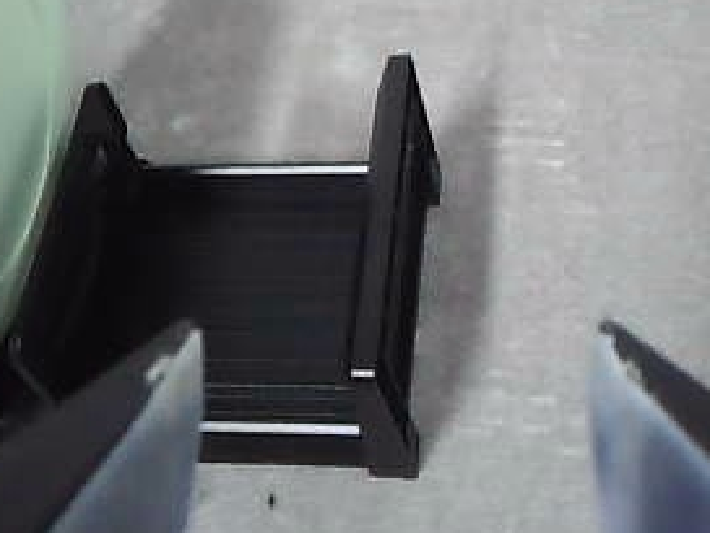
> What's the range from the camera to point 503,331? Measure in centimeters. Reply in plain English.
About 42.1 cm.
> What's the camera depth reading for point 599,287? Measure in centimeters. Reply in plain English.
Approximately 42.1 cm.
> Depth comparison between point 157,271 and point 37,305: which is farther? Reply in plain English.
The farther one is point 157,271.
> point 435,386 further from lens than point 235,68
No
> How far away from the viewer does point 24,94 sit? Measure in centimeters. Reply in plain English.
About 35.8 cm from the camera.
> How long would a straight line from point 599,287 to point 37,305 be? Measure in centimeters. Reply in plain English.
Just about 19.2 cm.
